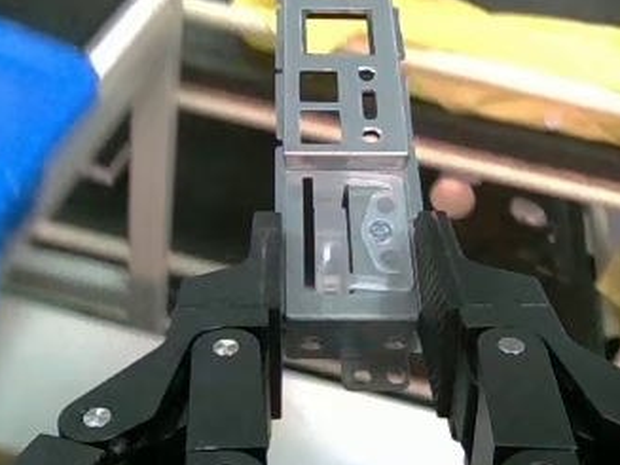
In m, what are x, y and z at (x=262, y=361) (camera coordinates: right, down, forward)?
(-0.007, 0.019, 0.119)

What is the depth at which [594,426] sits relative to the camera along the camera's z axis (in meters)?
0.112

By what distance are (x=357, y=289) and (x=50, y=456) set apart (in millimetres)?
76

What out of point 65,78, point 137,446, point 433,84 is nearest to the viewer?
point 137,446

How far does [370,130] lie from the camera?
18.4 cm

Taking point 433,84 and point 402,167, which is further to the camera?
point 433,84

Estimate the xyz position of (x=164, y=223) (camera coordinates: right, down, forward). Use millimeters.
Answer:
(-145, -9, 822)

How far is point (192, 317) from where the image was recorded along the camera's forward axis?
0.429ft

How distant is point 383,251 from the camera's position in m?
0.167

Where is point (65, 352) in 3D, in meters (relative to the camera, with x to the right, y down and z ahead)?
(-0.176, 0.086, 0.592)

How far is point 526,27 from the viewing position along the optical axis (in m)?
1.018

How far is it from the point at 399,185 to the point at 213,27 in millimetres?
900

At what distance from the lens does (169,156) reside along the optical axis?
76.6cm

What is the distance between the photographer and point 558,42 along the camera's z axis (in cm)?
99.6

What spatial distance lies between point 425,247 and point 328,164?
34 millimetres

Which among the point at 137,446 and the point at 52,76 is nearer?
the point at 137,446

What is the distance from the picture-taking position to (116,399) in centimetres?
11.1

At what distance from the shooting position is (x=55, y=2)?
1.695 feet

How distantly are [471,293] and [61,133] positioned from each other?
0.207 meters

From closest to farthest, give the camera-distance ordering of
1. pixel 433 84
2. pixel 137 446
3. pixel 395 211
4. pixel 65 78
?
pixel 137 446 < pixel 395 211 < pixel 65 78 < pixel 433 84

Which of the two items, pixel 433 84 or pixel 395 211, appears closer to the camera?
pixel 395 211

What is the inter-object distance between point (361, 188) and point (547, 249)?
4.228 feet

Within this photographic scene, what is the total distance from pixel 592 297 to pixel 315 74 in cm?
120.9
